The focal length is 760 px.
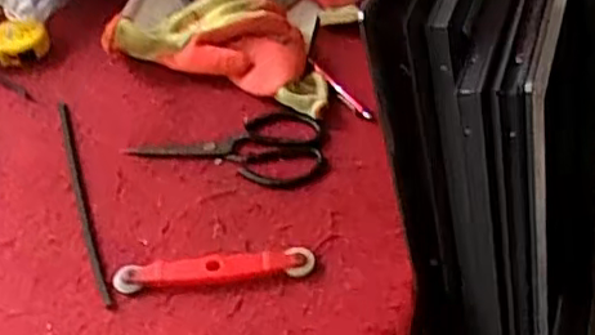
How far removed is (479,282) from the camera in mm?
789

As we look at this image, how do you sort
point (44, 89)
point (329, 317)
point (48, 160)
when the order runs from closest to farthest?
point (329, 317), point (48, 160), point (44, 89)

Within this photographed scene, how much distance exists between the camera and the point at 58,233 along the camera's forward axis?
83.0cm

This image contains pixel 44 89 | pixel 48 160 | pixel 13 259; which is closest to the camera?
pixel 13 259

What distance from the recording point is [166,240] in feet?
2.710

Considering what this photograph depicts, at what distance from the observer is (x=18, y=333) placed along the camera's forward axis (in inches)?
29.16

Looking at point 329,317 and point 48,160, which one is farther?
point 48,160

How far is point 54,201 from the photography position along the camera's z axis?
862mm

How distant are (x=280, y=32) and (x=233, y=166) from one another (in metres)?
0.228

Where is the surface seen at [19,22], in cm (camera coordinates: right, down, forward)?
(-37.7, -19.7, 106.2)

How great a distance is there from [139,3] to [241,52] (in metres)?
0.293

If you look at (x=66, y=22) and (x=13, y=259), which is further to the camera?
(x=66, y=22)

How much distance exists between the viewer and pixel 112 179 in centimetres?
88.4

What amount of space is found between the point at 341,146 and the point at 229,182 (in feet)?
0.470

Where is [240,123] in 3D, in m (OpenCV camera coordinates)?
(-0.070, -0.054, 0.940)

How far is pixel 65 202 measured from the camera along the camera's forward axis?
2.815 feet

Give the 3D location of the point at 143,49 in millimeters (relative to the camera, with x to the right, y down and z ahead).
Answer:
(-202, -155, 1015)

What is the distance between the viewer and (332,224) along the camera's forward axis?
80.5 cm

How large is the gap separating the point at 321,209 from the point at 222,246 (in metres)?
0.113

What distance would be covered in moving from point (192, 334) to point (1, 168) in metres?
0.353

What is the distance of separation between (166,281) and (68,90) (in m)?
0.368

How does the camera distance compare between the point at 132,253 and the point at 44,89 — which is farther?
the point at 44,89

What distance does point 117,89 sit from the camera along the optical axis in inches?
39.55
